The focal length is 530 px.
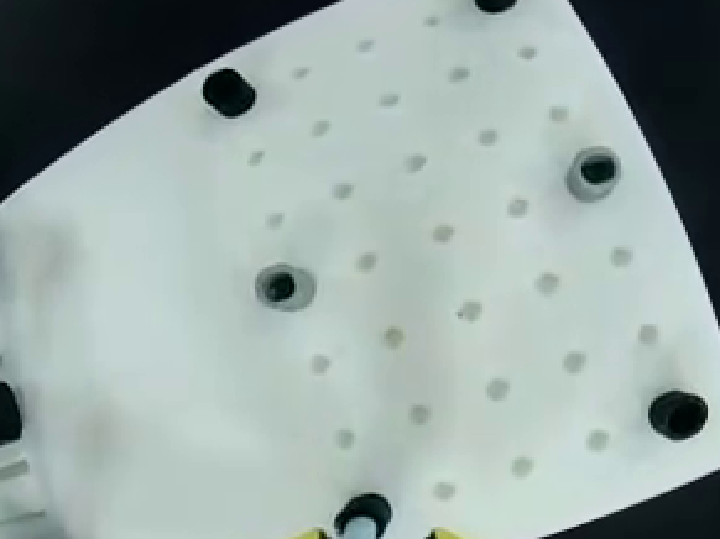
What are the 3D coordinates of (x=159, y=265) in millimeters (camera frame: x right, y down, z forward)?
(-59, -2, 146)

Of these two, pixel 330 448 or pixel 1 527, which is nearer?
pixel 330 448

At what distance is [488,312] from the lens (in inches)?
4.79

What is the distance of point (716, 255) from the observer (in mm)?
115

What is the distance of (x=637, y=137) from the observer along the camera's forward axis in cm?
11.9

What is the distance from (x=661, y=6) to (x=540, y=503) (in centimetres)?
14.9

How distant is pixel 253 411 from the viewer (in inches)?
5.22

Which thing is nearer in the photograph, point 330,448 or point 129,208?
point 330,448

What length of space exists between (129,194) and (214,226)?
0.114 feet

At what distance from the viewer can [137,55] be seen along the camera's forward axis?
17.0cm

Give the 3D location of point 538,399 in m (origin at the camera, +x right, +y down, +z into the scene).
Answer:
(0.042, 0.030, 0.116)

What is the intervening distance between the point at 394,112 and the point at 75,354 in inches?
4.80

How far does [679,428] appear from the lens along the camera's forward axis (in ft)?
0.323

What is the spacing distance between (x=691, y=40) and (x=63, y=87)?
0.222 metres

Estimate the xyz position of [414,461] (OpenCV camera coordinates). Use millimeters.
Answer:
(13, 46, 121)

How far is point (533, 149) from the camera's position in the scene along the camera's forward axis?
0.409 feet

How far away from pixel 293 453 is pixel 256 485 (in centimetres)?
1.5

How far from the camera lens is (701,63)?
122 millimetres

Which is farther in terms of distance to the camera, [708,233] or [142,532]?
[142,532]

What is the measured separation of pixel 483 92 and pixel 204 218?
0.273 feet

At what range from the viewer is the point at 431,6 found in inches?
5.40
